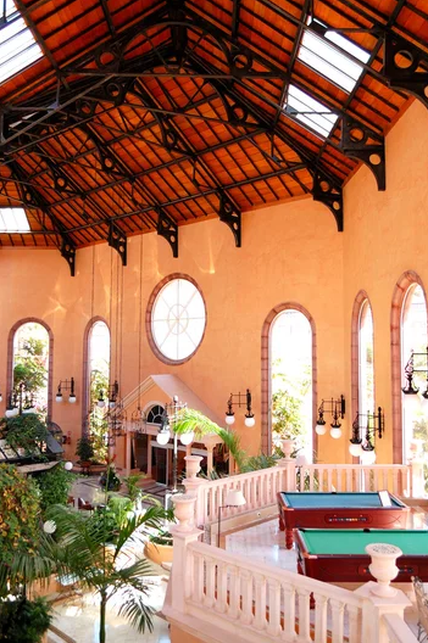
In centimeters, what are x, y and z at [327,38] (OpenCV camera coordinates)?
(204, -509, 1037)

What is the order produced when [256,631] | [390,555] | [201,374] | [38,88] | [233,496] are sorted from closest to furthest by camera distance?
[390,555]
[256,631]
[233,496]
[38,88]
[201,374]

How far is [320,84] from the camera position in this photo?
40.7 ft

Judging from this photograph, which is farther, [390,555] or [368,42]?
[368,42]

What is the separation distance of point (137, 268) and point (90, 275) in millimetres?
3087

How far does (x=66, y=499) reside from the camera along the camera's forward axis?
59.1 ft

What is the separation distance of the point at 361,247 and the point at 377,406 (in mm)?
3987

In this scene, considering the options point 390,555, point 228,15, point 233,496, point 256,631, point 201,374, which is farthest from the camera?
point 201,374

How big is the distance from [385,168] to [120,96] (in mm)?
6887

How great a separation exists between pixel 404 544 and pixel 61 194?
63.9ft

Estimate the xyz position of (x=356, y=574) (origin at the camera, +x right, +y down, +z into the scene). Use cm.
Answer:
(165, 292, 681)

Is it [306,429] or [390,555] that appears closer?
[390,555]

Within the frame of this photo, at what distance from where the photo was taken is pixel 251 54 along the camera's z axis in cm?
1238

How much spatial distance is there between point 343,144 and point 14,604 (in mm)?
11038

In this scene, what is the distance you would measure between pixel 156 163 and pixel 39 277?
10037 mm

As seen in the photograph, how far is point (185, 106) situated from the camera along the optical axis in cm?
1550

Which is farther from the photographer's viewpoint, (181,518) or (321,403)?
(321,403)

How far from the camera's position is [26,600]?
10.3m

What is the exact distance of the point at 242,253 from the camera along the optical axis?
19.8 meters

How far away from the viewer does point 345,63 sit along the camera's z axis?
37.0 feet

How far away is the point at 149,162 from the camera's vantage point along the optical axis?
19604 millimetres

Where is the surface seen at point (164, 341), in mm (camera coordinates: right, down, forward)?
(-1959, 783, 22874)

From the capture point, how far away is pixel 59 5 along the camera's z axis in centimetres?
1201
